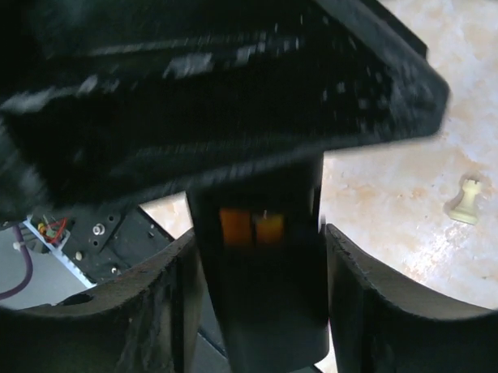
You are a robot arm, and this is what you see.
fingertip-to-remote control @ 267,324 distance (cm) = 4.2
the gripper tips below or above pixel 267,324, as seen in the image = above
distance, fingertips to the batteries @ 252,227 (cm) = 4.9
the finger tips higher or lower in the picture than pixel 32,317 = higher
